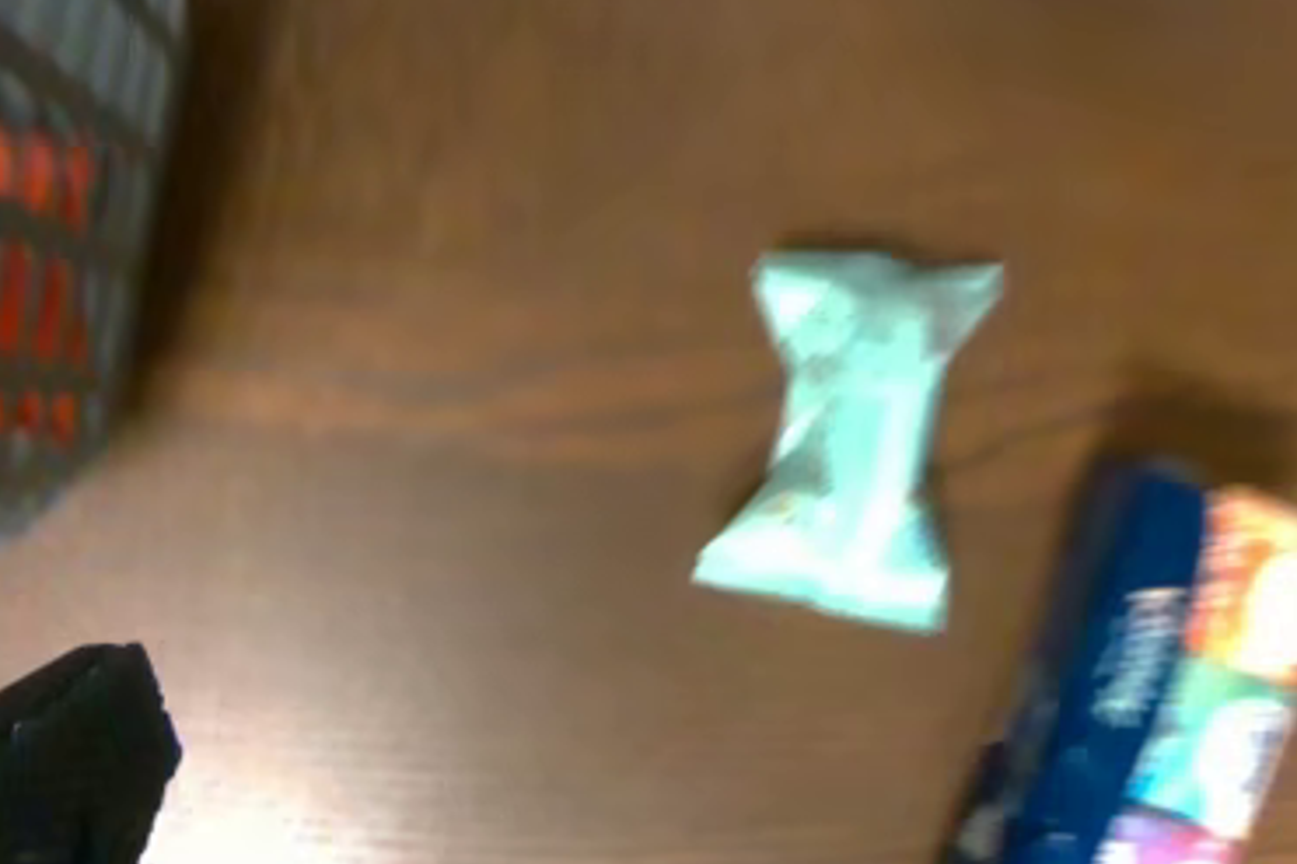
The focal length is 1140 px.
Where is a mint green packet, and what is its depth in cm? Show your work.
Location: (830, 543)
Endpoints: (816, 607), (878, 256)
Apparent size = √((878 − 816)² + (607 − 256)²) = 356 px
Real size ≈ 12.5 cm
Distance = focal length × real size / apparent size = 1140 × 12.5 / 356 = 40.0 cm
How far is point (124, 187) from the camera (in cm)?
34.1
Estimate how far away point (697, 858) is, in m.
0.39
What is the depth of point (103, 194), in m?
0.32
